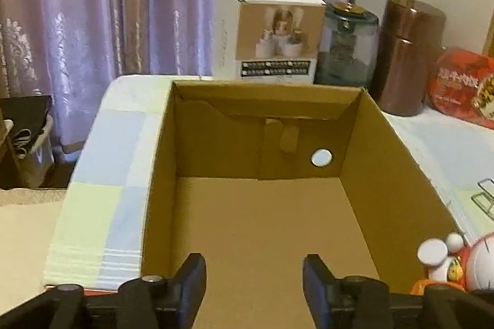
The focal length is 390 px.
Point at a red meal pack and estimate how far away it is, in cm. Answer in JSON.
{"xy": [473, 88], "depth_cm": 63.9}
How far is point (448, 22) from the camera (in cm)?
83.8
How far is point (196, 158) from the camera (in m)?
0.449
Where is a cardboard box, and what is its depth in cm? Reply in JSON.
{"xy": [267, 28], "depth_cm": 51.6}
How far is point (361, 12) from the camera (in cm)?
57.0
